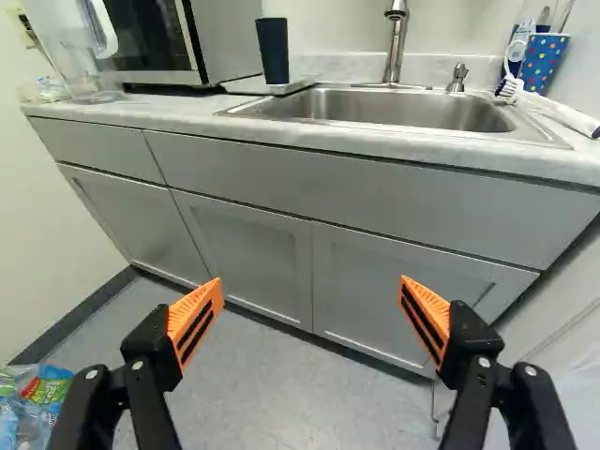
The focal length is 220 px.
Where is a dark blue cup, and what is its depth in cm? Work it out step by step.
Location: (274, 51)
Edges: (261, 51), (288, 50)
Apparent span = √((288 − 261)² + (51 − 50)²) = 27 px
True span ≈ 7.6 cm
Distance = focal length × true span / apparent span = 220 × 7.6 / 27 = 61.9 cm
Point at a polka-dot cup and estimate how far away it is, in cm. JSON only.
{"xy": [543, 64], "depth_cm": 52.6}
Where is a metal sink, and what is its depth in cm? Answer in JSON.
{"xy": [393, 110], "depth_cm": 72.6}
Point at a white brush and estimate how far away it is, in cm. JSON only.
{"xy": [560, 112], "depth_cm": 40.6}
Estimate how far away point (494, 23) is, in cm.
63.2
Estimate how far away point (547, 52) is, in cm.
50.9
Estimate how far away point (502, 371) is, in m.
0.104
